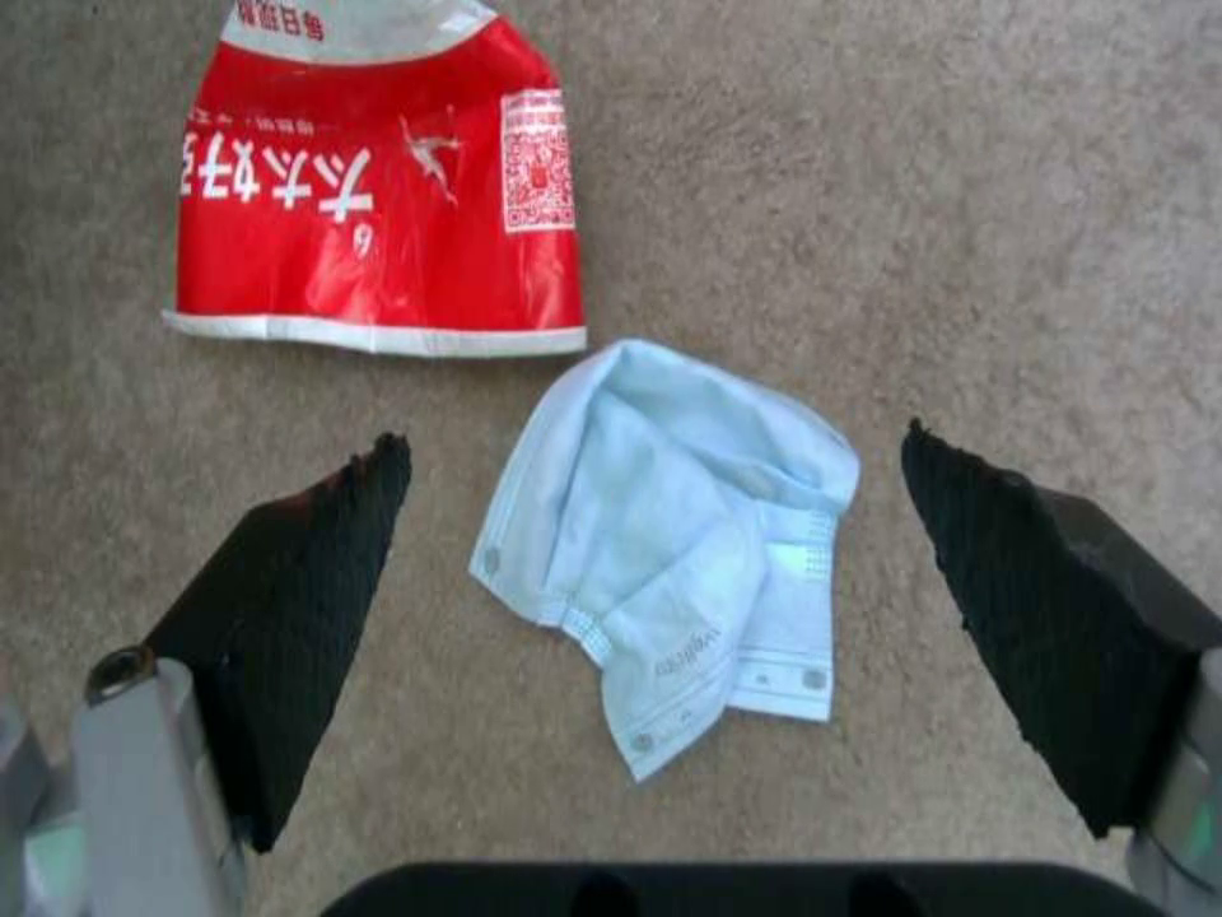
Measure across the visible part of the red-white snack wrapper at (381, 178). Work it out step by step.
Physical span ≈ 15.0 cm
Endpoints: (181, 178), (572, 178)
Span in pixels = 572 − 181 = 391 px
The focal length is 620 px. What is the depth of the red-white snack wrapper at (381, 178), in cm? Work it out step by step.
Distance = focal length × physical span ÷ span in pixels = 620 × 15.0 ÷ 391 = 23.8 cm
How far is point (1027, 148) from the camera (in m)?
0.248
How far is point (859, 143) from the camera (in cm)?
25.3
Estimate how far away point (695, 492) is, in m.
0.202
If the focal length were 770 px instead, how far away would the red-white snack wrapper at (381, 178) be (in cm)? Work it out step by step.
Distance = focal length × physical span ÷ span in pixels = 770 × 15.0 ÷ 391 = 29.5 cm
